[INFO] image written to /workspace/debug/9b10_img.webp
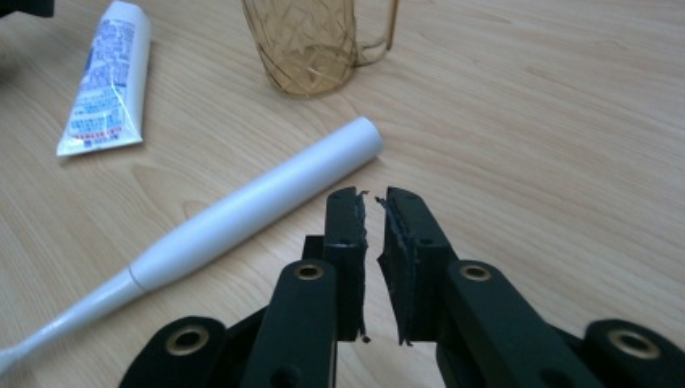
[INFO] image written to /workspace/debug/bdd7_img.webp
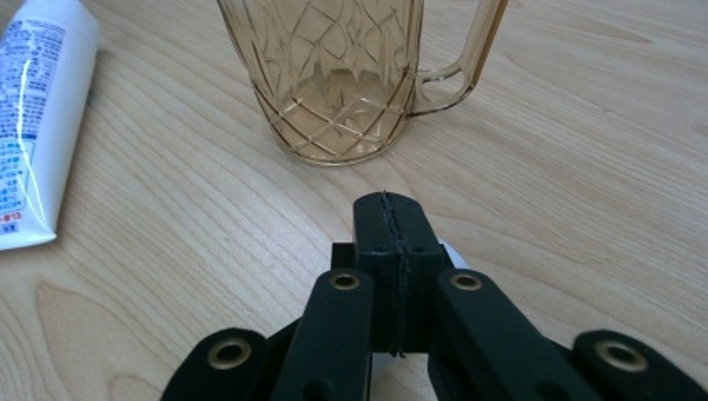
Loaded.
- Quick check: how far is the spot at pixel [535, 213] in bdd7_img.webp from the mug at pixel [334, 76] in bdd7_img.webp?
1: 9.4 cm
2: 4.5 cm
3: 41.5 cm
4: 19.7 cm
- 1
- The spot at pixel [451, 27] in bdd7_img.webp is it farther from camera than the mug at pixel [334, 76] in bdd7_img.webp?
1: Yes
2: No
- 1
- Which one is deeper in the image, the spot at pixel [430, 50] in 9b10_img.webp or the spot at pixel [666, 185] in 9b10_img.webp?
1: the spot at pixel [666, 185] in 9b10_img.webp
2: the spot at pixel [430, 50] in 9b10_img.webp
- 2
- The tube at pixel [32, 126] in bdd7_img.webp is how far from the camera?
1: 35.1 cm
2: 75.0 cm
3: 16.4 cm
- 3
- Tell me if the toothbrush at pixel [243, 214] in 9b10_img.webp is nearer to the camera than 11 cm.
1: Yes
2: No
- 2
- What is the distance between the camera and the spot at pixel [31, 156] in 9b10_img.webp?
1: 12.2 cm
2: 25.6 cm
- 2
